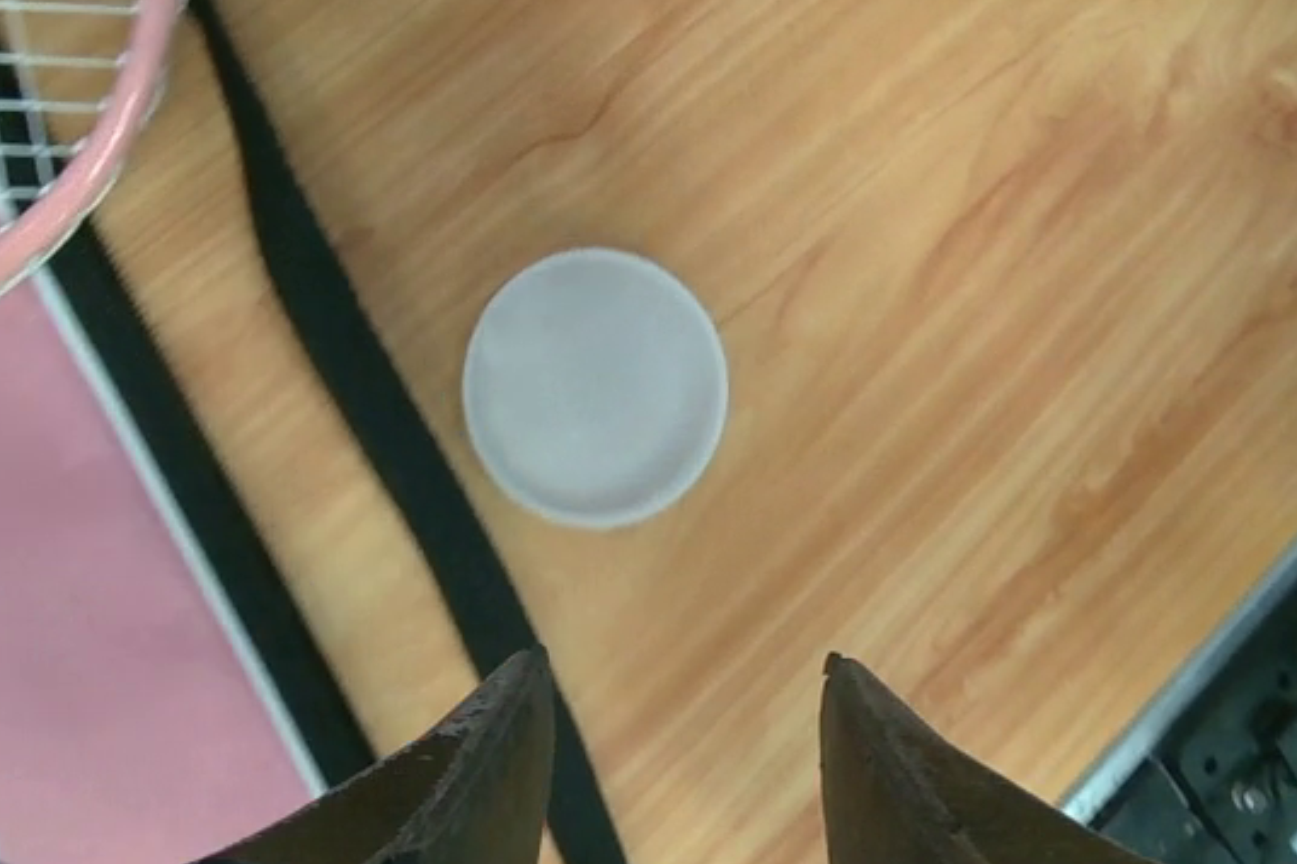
Find the true width of the small round white lid. -> Around 6.6cm
Is the black strap seen at x=303, y=267 farther from the camera than the small round white lid, or is it the other way around? -> The small round white lid
